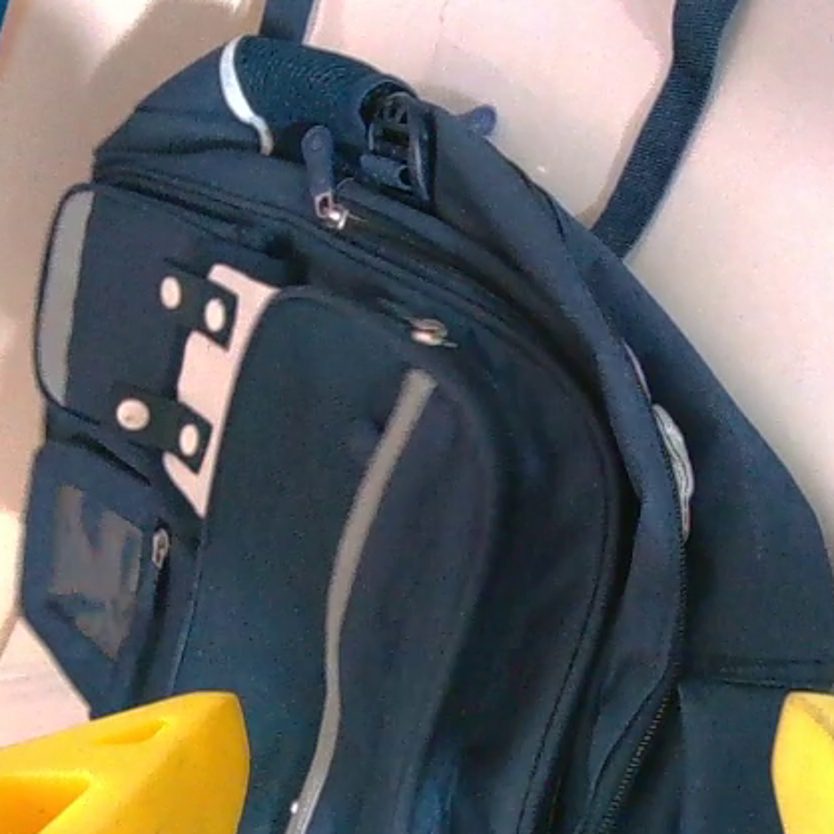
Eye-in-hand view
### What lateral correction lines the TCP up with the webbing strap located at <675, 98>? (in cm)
right by 5.9 cm

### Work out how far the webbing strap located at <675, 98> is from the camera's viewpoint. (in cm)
approx. 27.8 cm

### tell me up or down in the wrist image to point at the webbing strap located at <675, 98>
up

